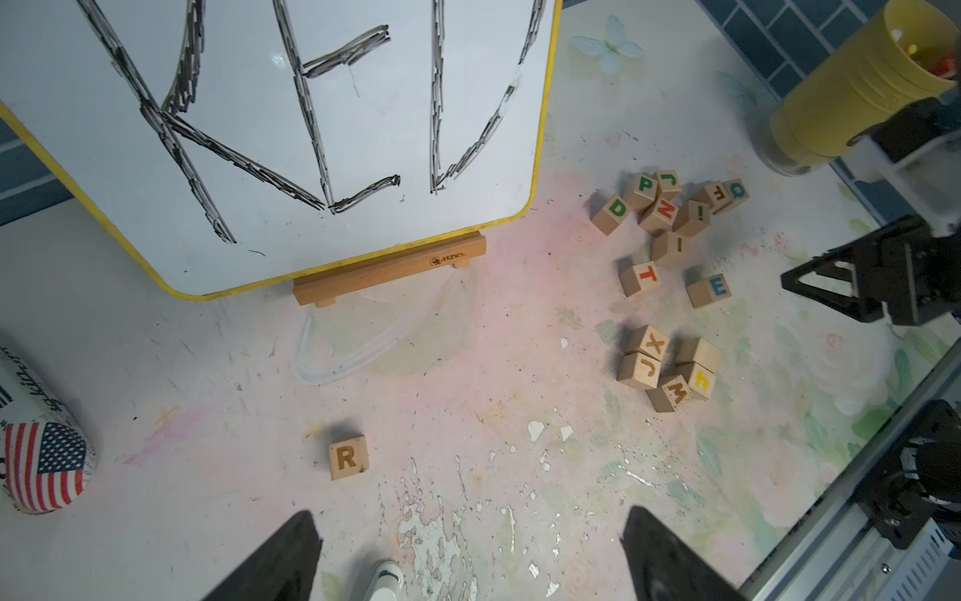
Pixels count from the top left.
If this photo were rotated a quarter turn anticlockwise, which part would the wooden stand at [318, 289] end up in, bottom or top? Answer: bottom
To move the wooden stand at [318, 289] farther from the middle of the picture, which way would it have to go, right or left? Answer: left
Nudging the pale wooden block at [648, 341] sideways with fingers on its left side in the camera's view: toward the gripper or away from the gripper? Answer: away from the gripper
